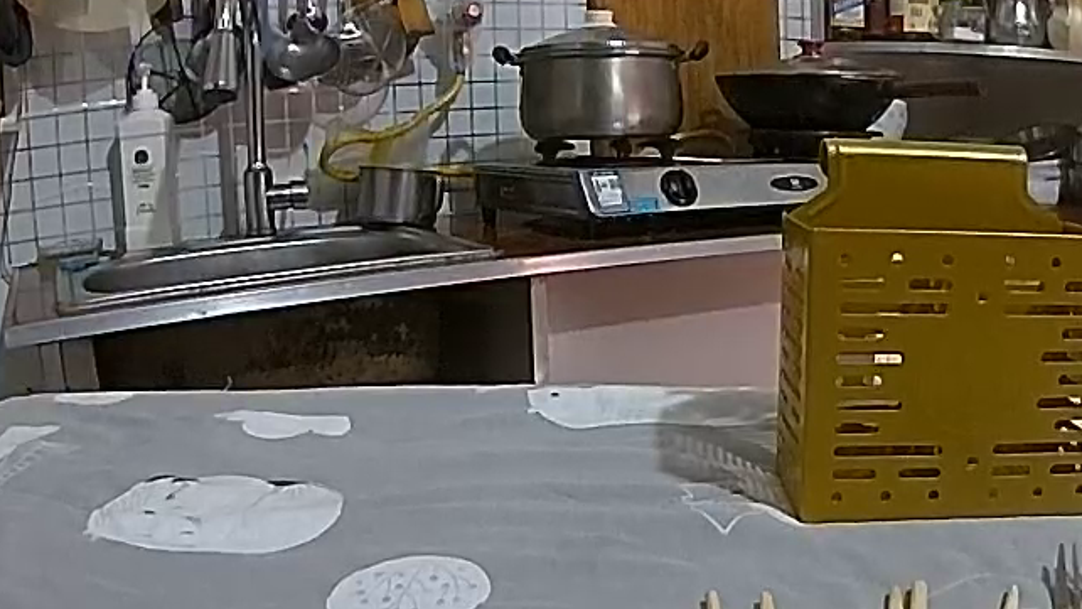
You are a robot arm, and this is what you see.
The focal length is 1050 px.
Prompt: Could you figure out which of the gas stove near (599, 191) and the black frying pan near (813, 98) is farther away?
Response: The black frying pan

